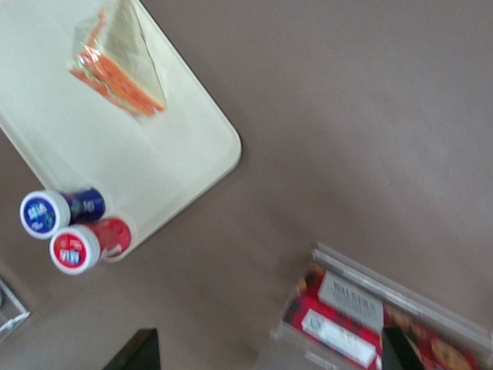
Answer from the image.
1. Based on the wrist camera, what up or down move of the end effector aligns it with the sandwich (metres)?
Up 0.173 m.
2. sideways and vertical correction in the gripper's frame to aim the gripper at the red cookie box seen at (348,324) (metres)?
Right 0.057 m; down 0.090 m.
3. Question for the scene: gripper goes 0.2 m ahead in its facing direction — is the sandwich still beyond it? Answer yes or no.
Yes.
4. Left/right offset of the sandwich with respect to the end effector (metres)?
Left 0.183 m.
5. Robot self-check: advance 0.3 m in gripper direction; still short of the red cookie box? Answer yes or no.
No.
